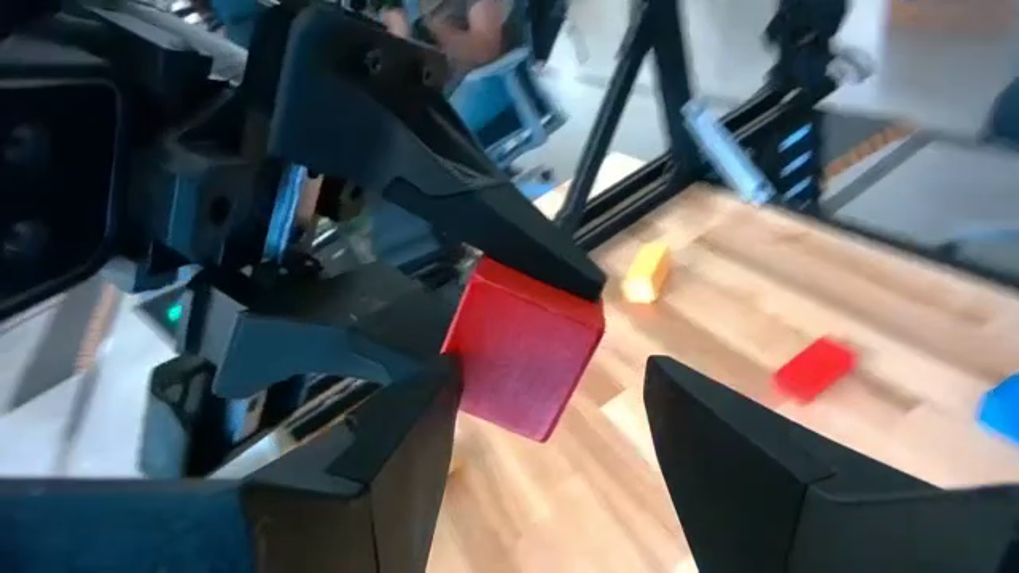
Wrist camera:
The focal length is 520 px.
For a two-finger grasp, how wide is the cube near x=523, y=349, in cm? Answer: Around 3.1 cm.
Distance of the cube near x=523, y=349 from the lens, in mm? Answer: Around 115 mm.
